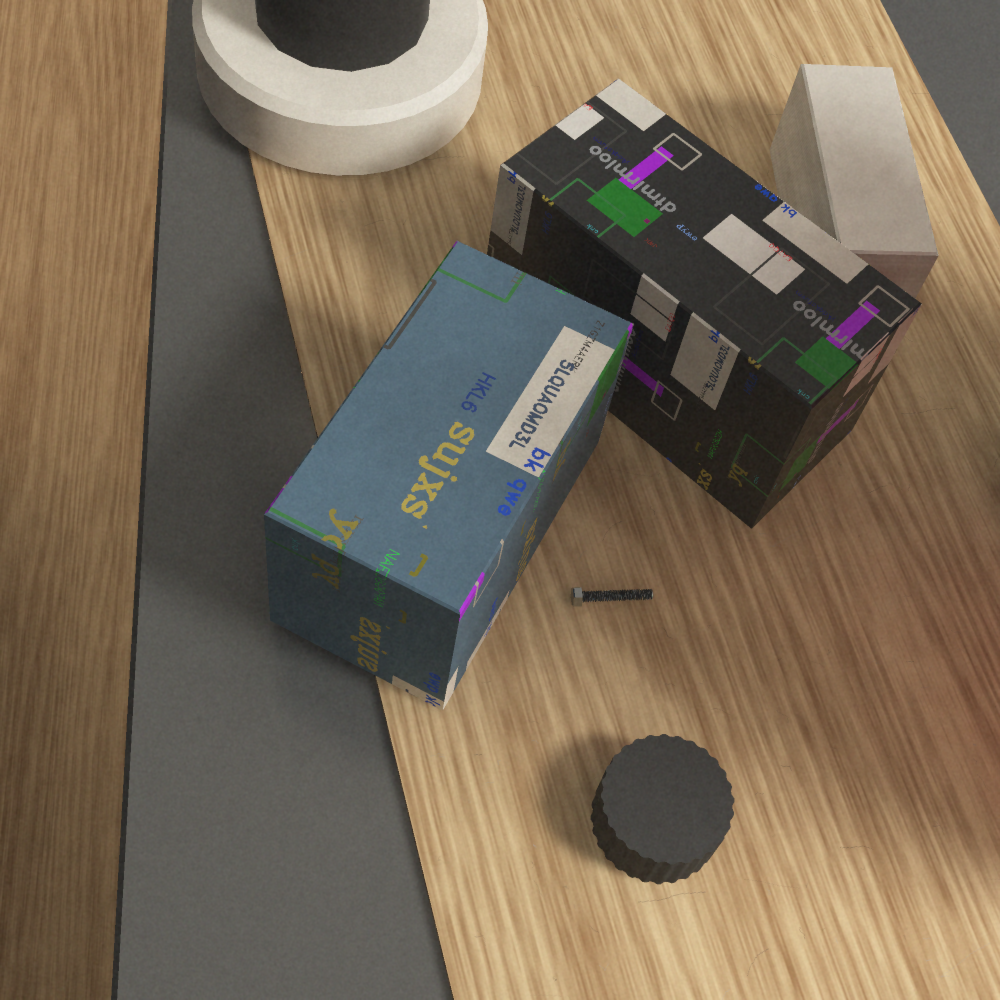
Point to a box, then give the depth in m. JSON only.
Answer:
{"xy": [702, 295], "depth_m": 0.492}

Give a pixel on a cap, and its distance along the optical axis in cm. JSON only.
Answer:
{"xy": [662, 809], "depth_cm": 46.4}

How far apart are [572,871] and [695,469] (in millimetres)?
150

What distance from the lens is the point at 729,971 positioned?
1.517 ft

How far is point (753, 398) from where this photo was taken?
0.492 meters

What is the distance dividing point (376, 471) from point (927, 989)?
0.228 metres

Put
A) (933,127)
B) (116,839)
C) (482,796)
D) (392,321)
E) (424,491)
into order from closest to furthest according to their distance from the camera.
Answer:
(424,491) < (482,796) < (392,321) < (933,127) < (116,839)

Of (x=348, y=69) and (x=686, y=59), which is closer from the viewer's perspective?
(x=348, y=69)

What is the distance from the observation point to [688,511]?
542 millimetres

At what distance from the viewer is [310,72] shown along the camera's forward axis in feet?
1.906

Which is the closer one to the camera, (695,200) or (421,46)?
(695,200)

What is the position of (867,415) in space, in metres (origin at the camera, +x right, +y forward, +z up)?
(0.136, 0.571, 0.031)

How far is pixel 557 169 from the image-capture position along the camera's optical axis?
512 mm

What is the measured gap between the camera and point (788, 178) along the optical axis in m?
0.606

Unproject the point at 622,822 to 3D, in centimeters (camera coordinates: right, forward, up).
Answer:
(3.7, 46.1, -9.6)

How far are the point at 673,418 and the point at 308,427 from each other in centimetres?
12.9

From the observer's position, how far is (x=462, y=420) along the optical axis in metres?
0.465

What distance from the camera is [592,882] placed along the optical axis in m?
0.472

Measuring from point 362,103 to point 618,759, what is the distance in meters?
0.265
